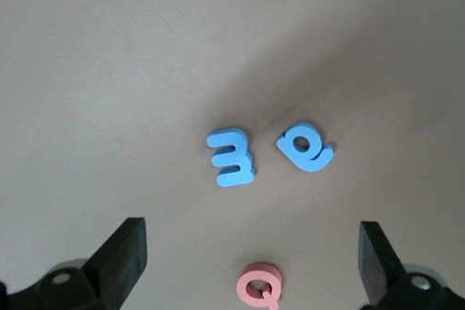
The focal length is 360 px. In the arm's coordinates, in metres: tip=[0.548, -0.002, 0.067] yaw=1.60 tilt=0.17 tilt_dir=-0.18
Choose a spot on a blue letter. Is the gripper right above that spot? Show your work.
Blue letter: at (233, 158)
Spot straight below the gripper: (263, 167)
Error right in the image ≈ -0.019 m
Error up in the image ≈ 0.011 m
Image right, in the arm's axes = (cos(yaw), sin(yaw)) = (cos(1.60), sin(1.60)) = (-0.029, 1.000)
Image up, in the arm's axes = (-sin(yaw), cos(yaw)) = (-1.000, -0.029)
Move = error right · image right + error up · image up = -0.019 · (-0.029, 1.000) + 0.011 · (-1.000, -0.029) = (-0.010, -0.019) m
New position = tip + move = (0.548, -0.002) + (-0.010, -0.019) = (0.538, -0.021) m
Distance to move = √((-0.010)² + (-0.019)²) = 0.021 m
Lined up (within 0.02 m)? 0.021 ≥ 0.02, so no
